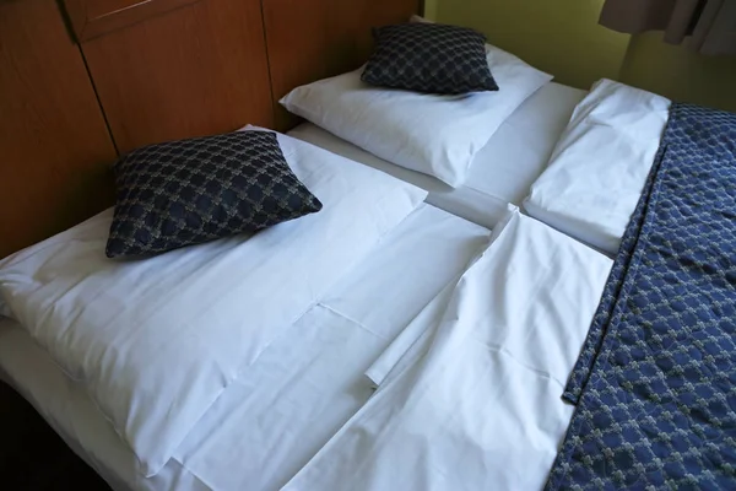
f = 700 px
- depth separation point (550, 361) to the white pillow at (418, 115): 0.53 m
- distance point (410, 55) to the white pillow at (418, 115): 0.22 m
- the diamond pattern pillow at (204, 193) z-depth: 1.44 m
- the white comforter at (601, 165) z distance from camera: 1.75 m
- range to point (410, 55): 1.96 m
